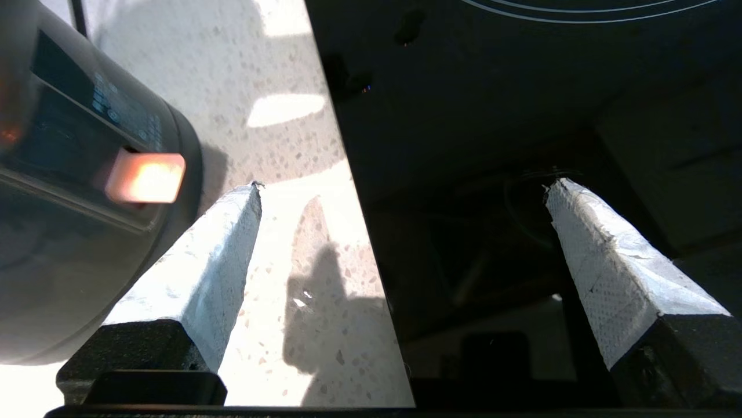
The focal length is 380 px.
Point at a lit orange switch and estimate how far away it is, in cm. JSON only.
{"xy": [145, 176], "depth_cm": 13.6}
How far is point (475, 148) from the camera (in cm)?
14.1
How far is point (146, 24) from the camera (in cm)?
23.1
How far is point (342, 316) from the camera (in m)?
0.134
